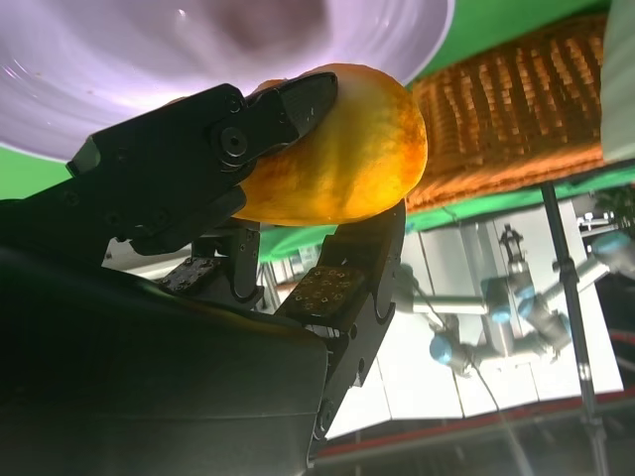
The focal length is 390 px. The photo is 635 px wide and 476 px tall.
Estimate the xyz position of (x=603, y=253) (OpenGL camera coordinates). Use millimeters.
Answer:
(1008, -58, -1369)

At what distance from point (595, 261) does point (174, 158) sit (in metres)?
1.679

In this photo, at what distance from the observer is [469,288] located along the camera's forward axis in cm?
178.4

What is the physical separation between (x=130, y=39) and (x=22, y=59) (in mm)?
43

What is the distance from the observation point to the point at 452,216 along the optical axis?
39.18 inches

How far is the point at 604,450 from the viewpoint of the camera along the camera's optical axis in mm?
857

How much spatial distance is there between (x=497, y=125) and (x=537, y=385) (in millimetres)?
1934

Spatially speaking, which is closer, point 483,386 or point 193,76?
point 193,76

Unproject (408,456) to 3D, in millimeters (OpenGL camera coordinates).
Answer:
(745, -1912, -3327)

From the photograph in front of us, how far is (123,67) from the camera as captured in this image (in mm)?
164

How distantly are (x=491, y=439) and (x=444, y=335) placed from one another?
7.318 ft

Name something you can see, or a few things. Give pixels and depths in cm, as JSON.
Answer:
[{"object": "roll", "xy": [347, 149], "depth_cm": 10.6}, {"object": "plate", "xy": [150, 59], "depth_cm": 16.1}]

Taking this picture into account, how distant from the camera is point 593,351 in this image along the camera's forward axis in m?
1.699

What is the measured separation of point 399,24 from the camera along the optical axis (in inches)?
7.02

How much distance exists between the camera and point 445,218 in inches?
39.57

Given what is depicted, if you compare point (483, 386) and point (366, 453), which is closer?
point (483, 386)

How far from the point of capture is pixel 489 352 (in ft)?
5.264
